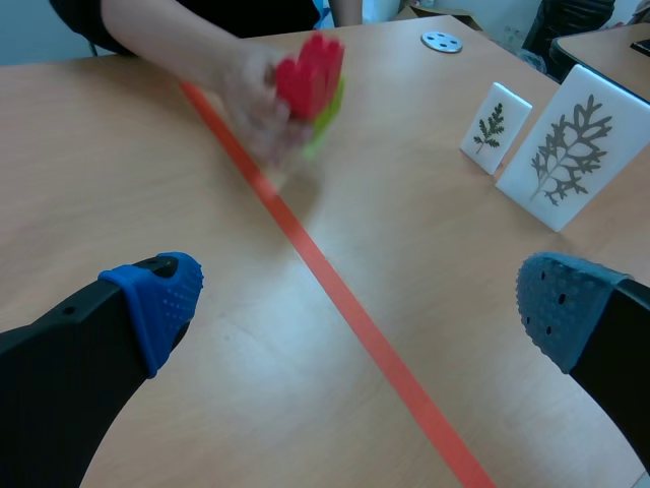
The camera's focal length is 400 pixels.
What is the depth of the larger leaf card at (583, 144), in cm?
38.2
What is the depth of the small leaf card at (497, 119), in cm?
46.2
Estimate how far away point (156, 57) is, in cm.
43.5
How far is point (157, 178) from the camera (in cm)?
38.9
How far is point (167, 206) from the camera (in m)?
0.370
